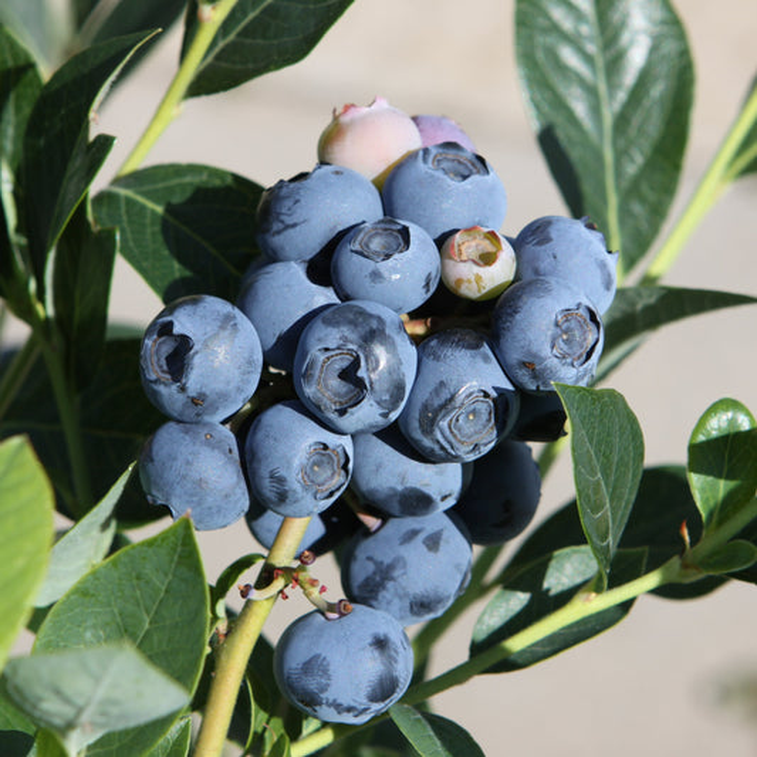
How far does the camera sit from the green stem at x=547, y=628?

About 187mm.

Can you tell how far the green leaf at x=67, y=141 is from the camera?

About 196mm.

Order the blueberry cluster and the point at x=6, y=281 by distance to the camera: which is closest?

The blueberry cluster.

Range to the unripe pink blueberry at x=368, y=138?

About 188mm.

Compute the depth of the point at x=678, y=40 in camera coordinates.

About 245mm.

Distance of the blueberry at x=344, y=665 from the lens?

About 176mm.

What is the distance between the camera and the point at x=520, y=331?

About 169mm.

